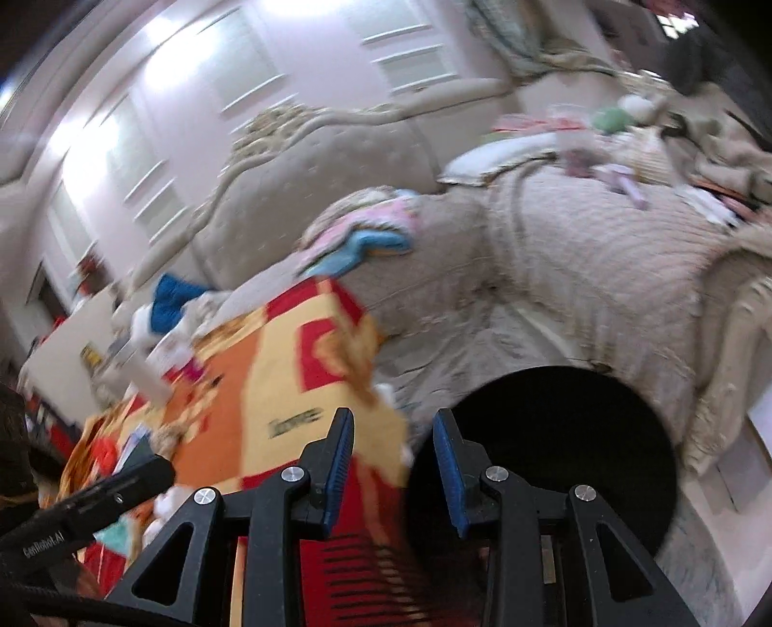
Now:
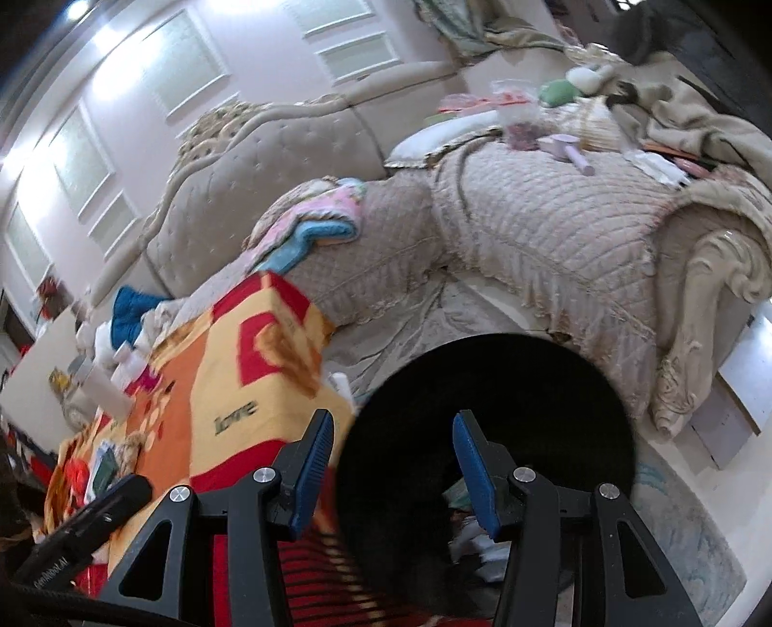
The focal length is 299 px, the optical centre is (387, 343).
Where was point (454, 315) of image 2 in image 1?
[502, 337]
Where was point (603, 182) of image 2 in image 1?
[656, 218]
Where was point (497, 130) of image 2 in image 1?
[552, 154]
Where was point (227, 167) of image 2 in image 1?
[281, 167]
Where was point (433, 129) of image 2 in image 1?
[489, 148]
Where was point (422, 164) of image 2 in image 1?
[479, 183]
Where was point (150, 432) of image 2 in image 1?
[192, 424]
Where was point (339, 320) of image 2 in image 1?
[387, 330]
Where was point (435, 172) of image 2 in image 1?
[491, 192]
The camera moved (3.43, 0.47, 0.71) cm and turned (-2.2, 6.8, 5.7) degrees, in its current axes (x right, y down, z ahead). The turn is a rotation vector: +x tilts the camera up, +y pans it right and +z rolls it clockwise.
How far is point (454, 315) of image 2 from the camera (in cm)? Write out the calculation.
Match in image 1: (502, 337)
Lens distortion: small
Corrected for the turn = (502, 337) rotated by (2.2, -6.8, -5.7) degrees = (461, 317)
Parallax in x = 461 - 454 = 7 px, too small to triangulate
Estimated depth ≈ 99.4 cm
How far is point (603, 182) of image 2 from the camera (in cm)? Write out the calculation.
Match in image 1: (656, 218)
Lens distortion: too large to triangulate
Estimated depth ≈ 43.2 cm
